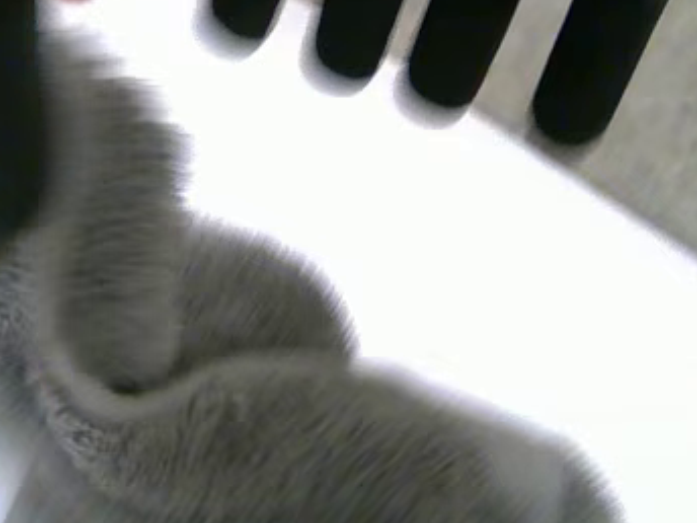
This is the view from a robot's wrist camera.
how far away is the spot at pixel column 546, row 195 from the spot at pixel column 558, row 232
A: 5.6 cm
B: 3.3 cm
=> A
How far back from the lens is the spot at pixel column 558, row 232?
A: 226.7 cm
B: 108.3 cm
C: 51.7 cm
=> C
Give me the range from the camera to the spot at pixel column 570, row 355.
A: 18.7 cm
B: 38.5 cm
C: 9.1 cm
=> B
